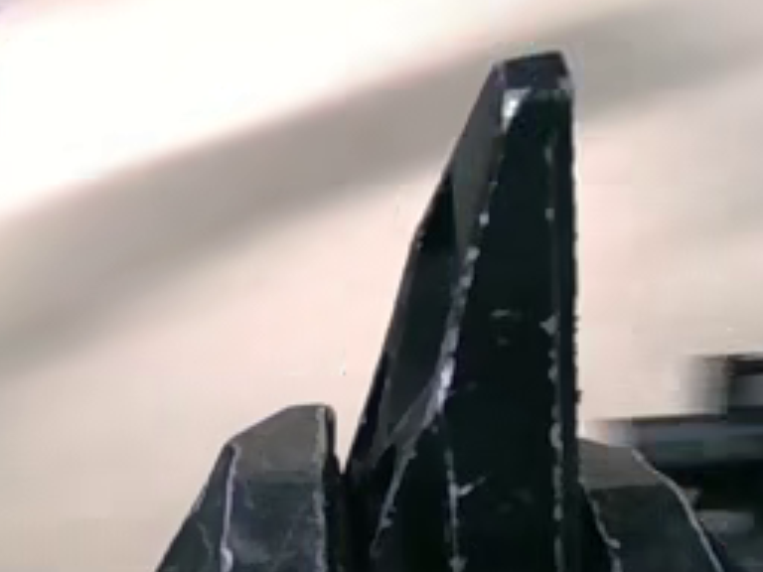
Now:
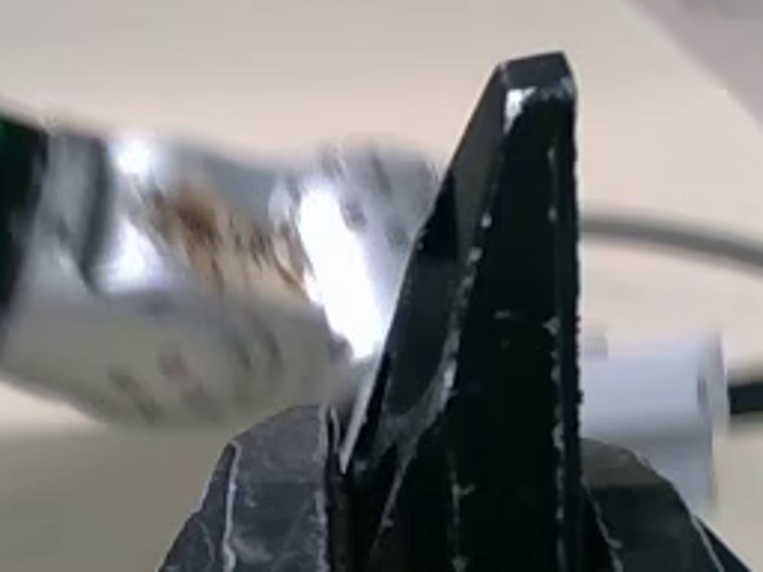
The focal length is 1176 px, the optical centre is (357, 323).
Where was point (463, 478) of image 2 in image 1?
on the gripper
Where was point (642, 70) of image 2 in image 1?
out of view
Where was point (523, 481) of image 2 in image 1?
on the gripper
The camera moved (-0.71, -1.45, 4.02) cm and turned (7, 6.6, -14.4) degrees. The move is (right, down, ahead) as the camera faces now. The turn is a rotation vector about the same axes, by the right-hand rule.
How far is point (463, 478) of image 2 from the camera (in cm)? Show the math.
In image 1: it moves with the camera, so can't triangulate
Estimated depth ~ 6.9 cm
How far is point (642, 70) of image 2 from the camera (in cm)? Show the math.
In image 1: out of view, so can't triangulate
Estimated depth ~ 55.6 cm
